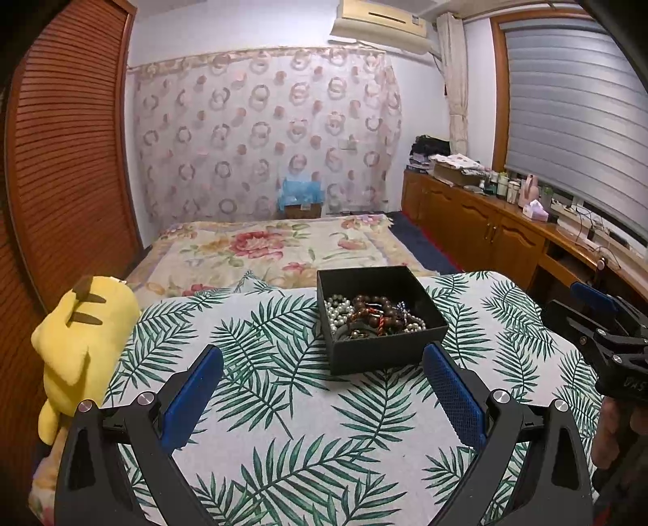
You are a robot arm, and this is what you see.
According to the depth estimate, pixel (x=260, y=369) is 0.8 ft from the camera.
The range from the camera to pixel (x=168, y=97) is 4.4 ft.
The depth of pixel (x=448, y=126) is 6.1 ft.
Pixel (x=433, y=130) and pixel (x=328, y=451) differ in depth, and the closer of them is pixel (x=328, y=451).
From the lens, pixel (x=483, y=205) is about 4.3 ft away.
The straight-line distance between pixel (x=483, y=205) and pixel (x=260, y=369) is 5.2 ft.
